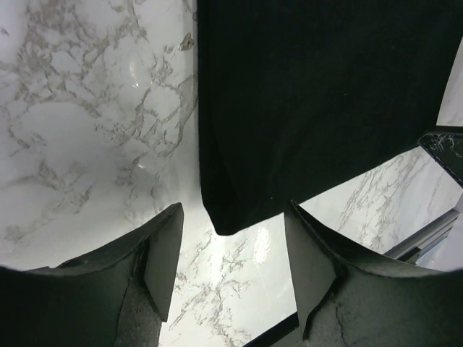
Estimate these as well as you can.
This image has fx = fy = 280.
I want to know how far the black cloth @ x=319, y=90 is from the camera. about 17.8 cm
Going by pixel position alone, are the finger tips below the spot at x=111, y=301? no
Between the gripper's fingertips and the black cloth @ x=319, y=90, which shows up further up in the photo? the black cloth @ x=319, y=90
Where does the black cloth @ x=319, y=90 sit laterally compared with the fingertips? right: 5.5 cm
